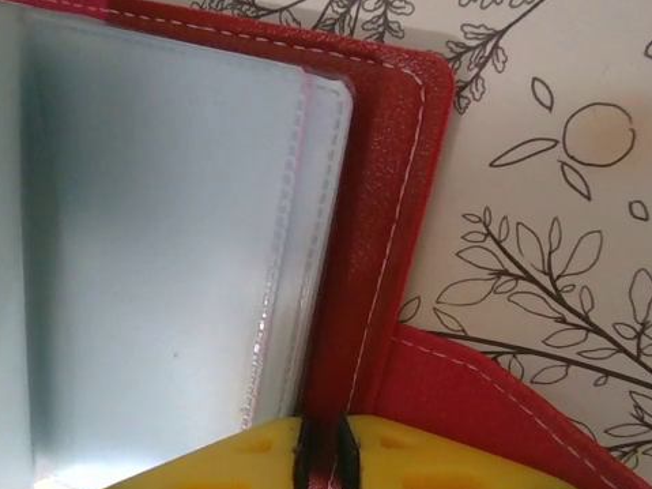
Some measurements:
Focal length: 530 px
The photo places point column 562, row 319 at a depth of 80 mm.
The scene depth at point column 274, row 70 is 77 mm.
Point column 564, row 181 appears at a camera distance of 75 mm.
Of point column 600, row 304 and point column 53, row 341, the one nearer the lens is point column 600, row 304.
